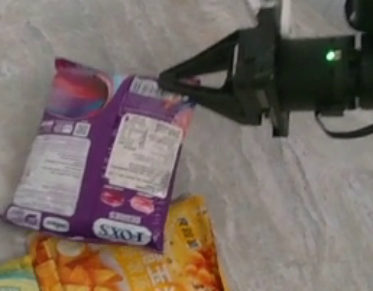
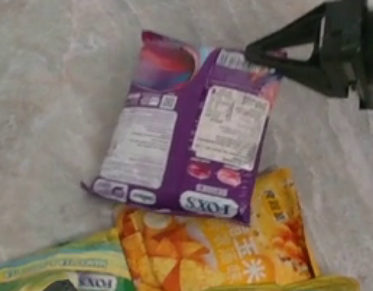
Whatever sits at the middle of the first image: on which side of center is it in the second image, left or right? Right.
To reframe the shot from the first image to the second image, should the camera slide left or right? Left.
